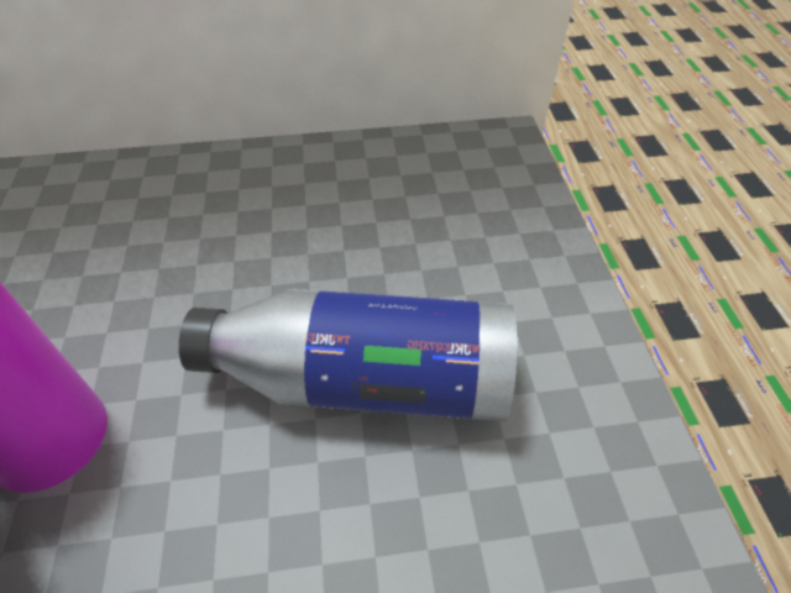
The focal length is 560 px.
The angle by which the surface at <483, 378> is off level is 49 degrees.
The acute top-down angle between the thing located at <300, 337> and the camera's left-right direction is 5 degrees.
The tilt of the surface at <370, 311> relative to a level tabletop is 8 degrees.
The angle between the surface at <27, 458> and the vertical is 0 degrees.
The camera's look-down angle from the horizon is 51 degrees.
